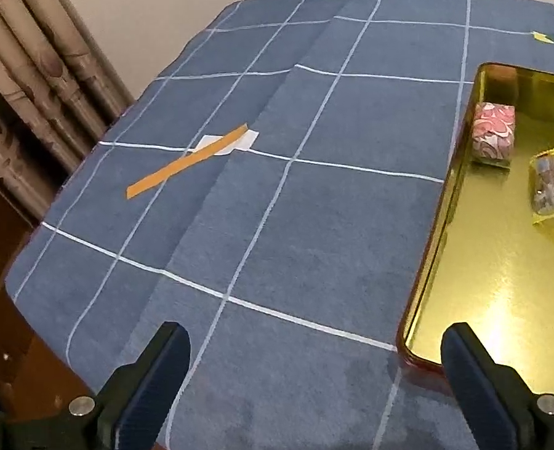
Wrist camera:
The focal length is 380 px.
[request] Say which is nearer to the lens: the pink patterned snack block near x=494, y=130 or the orange strip near x=180, y=167. Format: JSON
[reply] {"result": "pink patterned snack block"}
[request] From the camera's point of view, is point x=137, y=216 more than 80 cm away? Format: JSON
[reply] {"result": false}
[request] From this vantage point, how far off is point x=55, y=207 in centimeters? Round it. Format: JSON
[reply] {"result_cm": 40}
[request] Work out how far the pink patterned snack block near x=494, y=130 is from the orange strip near x=180, y=167. (in centimeters) Round it. Format: JSON
[reply] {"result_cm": 27}
